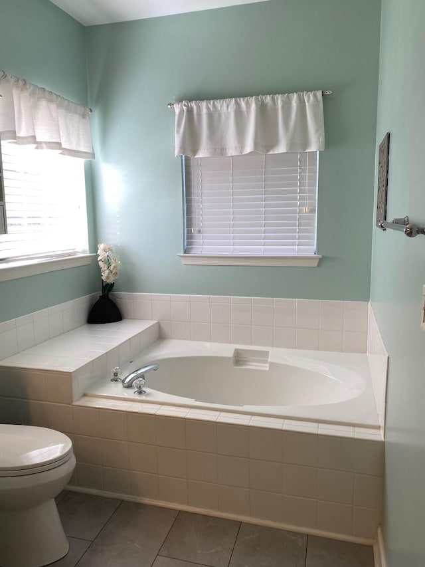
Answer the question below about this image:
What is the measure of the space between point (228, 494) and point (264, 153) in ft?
6.75

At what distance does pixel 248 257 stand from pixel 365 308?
2.78 feet

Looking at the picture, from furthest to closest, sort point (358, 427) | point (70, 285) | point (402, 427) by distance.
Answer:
1. point (70, 285)
2. point (358, 427)
3. point (402, 427)

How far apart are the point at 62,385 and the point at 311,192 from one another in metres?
1.94

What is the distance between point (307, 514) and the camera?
2.00 metres

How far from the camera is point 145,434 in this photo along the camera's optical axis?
7.18 ft

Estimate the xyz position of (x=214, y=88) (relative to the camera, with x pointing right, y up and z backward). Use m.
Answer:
(0.02, 1.31, -2.97)

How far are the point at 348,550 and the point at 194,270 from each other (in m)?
1.93

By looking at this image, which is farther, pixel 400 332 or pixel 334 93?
pixel 334 93

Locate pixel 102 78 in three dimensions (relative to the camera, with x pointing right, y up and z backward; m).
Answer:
(-0.79, 1.48, -3.17)

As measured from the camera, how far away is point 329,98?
2768 mm

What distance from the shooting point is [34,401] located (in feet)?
7.68

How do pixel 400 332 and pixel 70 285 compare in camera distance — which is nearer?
pixel 400 332

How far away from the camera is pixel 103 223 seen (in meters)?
3.34

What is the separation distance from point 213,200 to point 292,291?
843mm

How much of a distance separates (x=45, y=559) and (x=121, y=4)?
10.2 feet

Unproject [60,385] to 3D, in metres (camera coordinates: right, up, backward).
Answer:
(-0.79, -0.53, -2.29)

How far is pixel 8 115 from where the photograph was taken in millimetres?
2365

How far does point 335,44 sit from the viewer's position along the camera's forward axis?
271 centimetres

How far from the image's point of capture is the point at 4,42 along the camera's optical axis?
2.40 meters

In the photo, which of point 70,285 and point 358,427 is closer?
point 358,427

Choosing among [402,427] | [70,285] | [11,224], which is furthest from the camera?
[70,285]

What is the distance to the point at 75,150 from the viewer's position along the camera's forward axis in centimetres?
296
